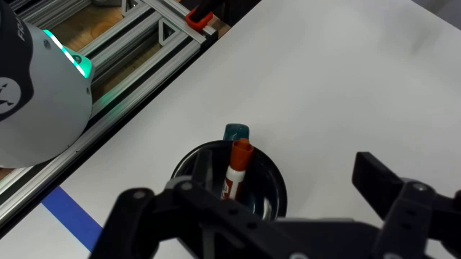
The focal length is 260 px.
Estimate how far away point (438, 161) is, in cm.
36.9
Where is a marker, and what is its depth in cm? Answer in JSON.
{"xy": [236, 171], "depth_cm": 23.0}
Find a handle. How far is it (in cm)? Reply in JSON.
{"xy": [236, 132], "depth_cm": 26.2}
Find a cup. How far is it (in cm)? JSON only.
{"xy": [264, 176], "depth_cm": 24.0}
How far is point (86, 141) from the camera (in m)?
0.317
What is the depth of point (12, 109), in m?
0.228
